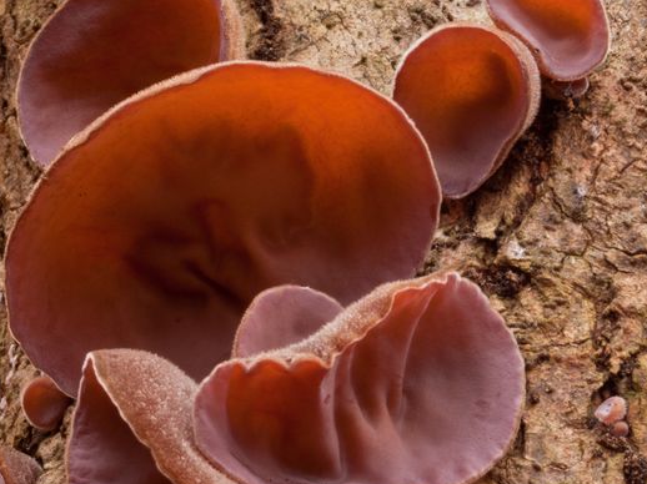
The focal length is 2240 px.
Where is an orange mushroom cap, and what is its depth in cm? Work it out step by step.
Pixel: (214, 212)
Edges: (5, 292), (419, 136)
Size in the image = √((419 − 5)² + (292 − 136)²) = 442 px
Actual size ≈ 6.4 cm
Depth = focal length × actual size ÷ size in the image = 2240 × 6.4 ÷ 442 = 32.4 cm
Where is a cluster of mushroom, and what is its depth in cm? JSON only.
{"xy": [249, 308], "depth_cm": 30.9}
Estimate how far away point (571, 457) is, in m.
0.32
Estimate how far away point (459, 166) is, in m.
0.33
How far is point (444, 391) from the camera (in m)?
0.31
